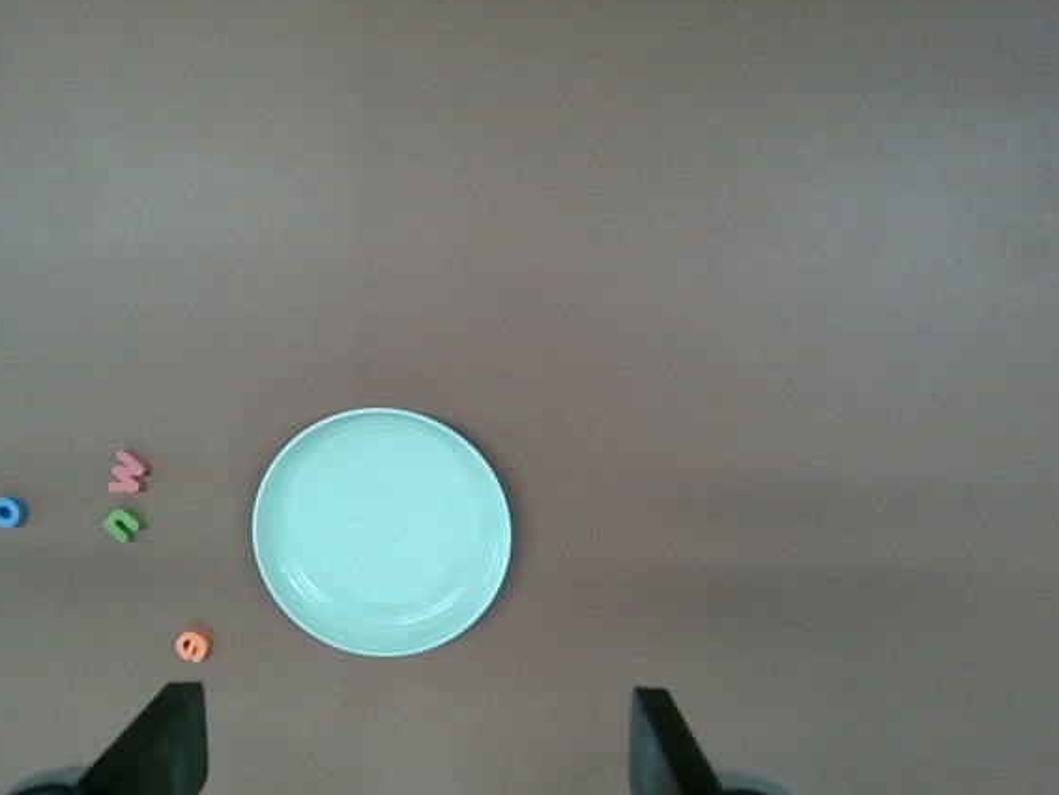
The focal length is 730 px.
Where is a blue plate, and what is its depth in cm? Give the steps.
Pixel: (382, 532)
Edges: (253, 532), (509, 532)
Apparent span = 509 − 253 = 256 px
Real span ≈ 19.8 cm
Depth = focal length × real span ÷ apparent span = 730 × 19.8 ÷ 256 = 56.5 cm
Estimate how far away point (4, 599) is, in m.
0.605
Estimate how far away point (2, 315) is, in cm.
56.1
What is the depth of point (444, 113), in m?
0.522
